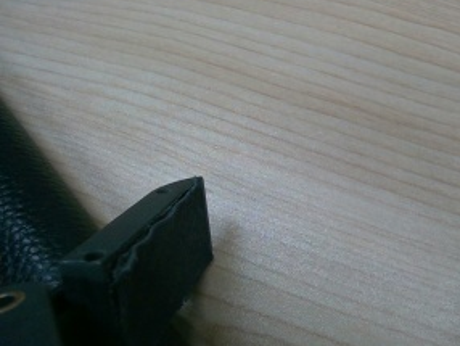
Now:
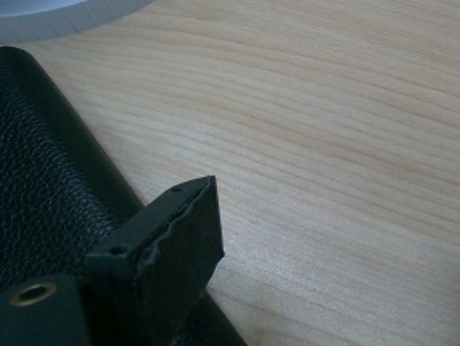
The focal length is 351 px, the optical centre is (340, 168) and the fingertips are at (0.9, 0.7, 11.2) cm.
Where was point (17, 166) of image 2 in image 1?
out of view
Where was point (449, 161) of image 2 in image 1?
[449, 112]
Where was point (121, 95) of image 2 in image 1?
[44, 38]
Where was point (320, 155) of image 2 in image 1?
[291, 107]
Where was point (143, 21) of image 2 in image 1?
out of view
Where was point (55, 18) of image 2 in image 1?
out of view
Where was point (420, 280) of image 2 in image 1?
[413, 259]
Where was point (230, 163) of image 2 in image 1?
[181, 119]
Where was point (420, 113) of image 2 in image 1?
[414, 55]
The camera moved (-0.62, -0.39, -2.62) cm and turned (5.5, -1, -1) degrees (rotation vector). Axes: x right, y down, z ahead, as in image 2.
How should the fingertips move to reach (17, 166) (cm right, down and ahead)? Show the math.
Match in image 1: out of view, so can't triangulate
Depth by eye ≈ 12.1 cm
Right of the camera ≈ -11.3 cm
Down from the camera ≈ -0.1 cm
From the fingertips = (right, down, depth) − fingertips = (-11.3, -0.1, 12.1) − (0.9, 0.7, 11.2) = (-12.2, -0.8, 0.9) cm
Would the fingertips close on that exact spot? no
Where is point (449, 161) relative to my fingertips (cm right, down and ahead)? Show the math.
Match in image 1: (449, 112)
Lens distortion: small
With the camera's turn undone = (449, 112) rotated by (-5.5, 1, 1) degrees = (455, 148)
Shift in y = 148 − 161 = -13 px
Pixels from centre = 148 − 168 = -20 px
Depth = (focal length × move down − pixels from centre × move ahead) / shift = (351 × (-0.39) − (-20) × (-2.62)) / (-13) = (-136.89 − 52.4) / (-13) = -189.29 / (-13) = 14.6 cm
Right of the camera = (x − centre x) × depth / focal length = (449 − 340) × 14.6 / 351 = 4.5 cm
Down from the camera = (y − centre y) × depth / focal length = (161 − 168) × 14.6 / 351 = -0.3 cm
From the fingertips = (right, down, depth) − fingertips = (4.5, -0.3, 14.6) − (0.9, 0.7, 11.2) = (3.6, -1.0, 3.4) cm
Would the fingertips close on that exact spot? no
